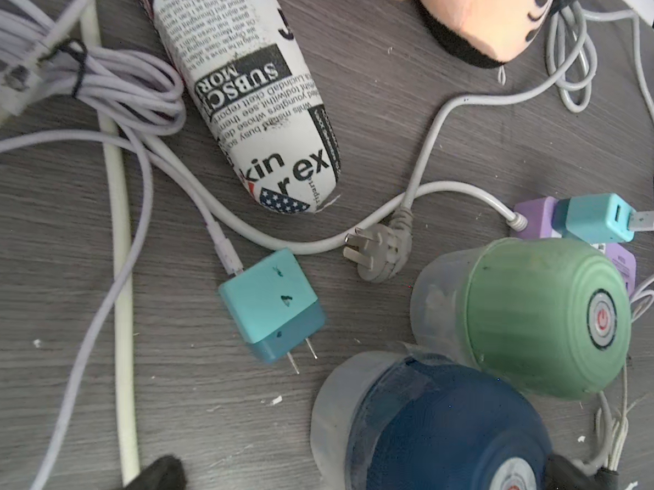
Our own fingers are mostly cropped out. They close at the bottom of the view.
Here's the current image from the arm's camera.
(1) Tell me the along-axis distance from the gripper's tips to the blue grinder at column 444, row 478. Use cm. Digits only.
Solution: 2.4
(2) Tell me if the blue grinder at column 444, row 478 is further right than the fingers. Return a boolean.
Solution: True
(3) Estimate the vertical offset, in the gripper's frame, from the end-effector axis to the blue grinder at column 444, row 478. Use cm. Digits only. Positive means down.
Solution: 3.4
